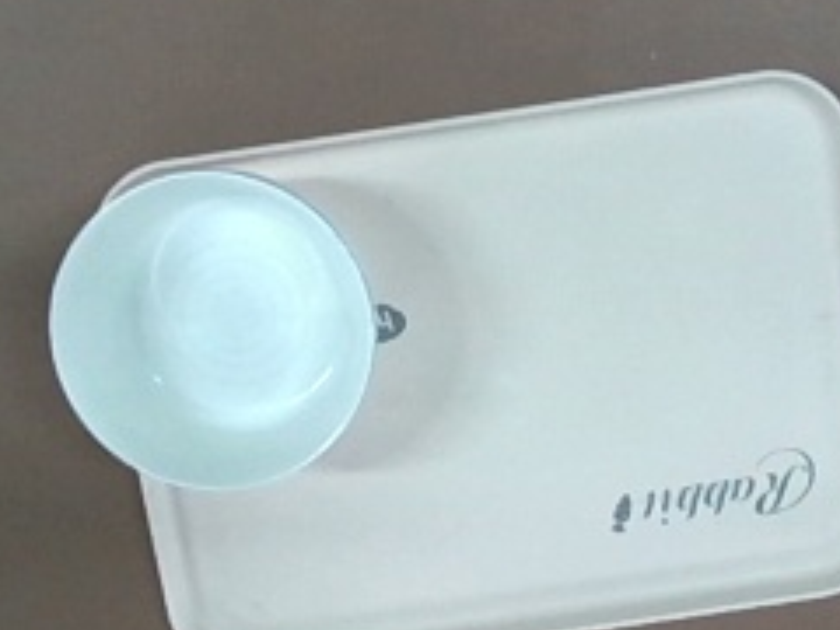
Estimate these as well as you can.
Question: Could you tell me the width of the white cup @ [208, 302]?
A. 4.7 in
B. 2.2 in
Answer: A

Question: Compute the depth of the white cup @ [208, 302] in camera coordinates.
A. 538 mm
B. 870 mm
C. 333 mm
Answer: A

